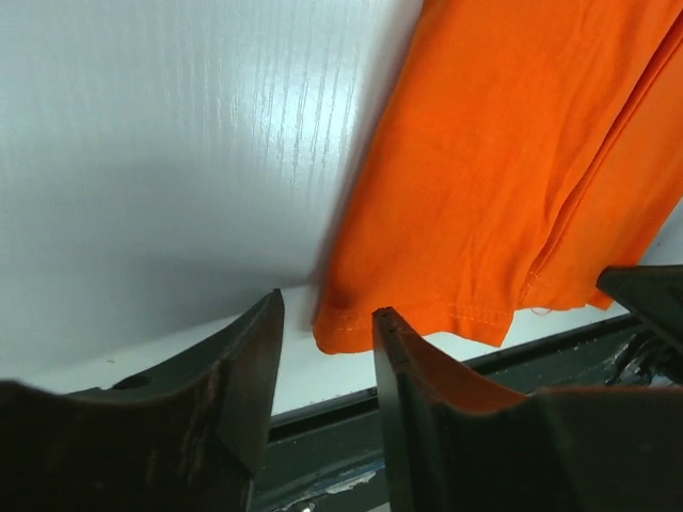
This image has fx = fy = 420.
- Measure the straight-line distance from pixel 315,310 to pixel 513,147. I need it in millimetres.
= 99
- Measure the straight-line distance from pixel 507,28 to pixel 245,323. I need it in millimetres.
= 119
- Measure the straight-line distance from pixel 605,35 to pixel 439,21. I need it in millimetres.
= 77
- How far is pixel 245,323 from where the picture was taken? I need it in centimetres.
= 12
